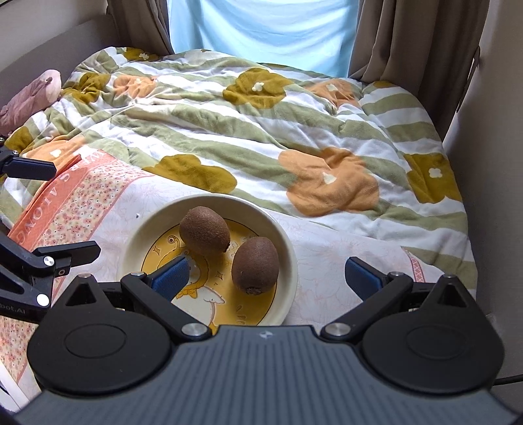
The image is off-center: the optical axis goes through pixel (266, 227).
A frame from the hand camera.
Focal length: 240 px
What are the camera-frame x, y, z coordinates of the kiwi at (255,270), in centimetres? The axes are x right, y up, z forward.
-1.0, -6.9, 24.1
